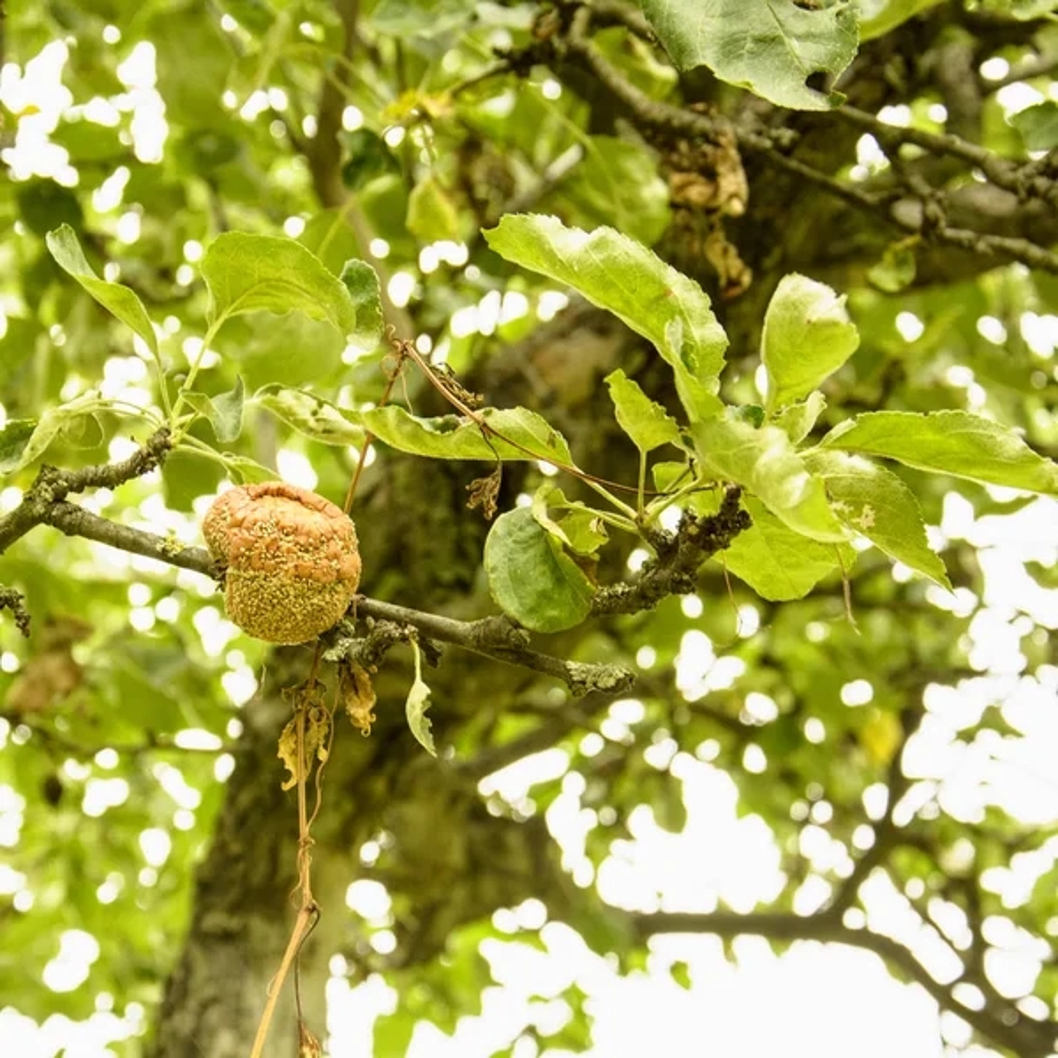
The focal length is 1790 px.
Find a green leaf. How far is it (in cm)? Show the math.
Location: (628, 295)
Endpoints: (514, 214), (722, 365)
Size in pixels = √((722 - 514)² + (365 - 214)²) = 257 px
Actual size ≈ 7.2 cm
Depth = focal length × actual size / size in pixels = 1790 × 7.2 / 257 = 50.1 cm
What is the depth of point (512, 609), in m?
0.528
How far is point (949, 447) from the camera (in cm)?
49.6
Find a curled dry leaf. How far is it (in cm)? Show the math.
Location: (311, 730)
Endpoints: (290, 789), (318, 685)
Size in pixels = √((318 - 290)² + (789 - 685)²) = 108 px
Actual size ≈ 3.5 cm
Depth = focal length × actual size / size in pixels = 1790 × 3.5 / 108 = 58.0 cm
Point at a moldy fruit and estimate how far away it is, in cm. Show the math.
Location: (283, 559)
Endpoints: (240, 487), (325, 630)
Size in pixels = √((325 - 240)² + (630 - 487)²) = 166 px
Actual size ≈ 5.0 cm
Depth = focal length × actual size / size in pixels = 1790 × 5.0 / 166 = 53.9 cm
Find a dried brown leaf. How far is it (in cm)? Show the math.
Location: (358, 697)
Endpoints: (353, 663), (365, 736)
Size in pixels = √((365 - 353)² + (736 - 663)²) = 74 px
Actual size ≈ 2.3 cm
Depth = focal length × actual size / size in pixels = 1790 × 2.3 / 74 = 55.6 cm
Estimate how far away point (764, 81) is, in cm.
56.4
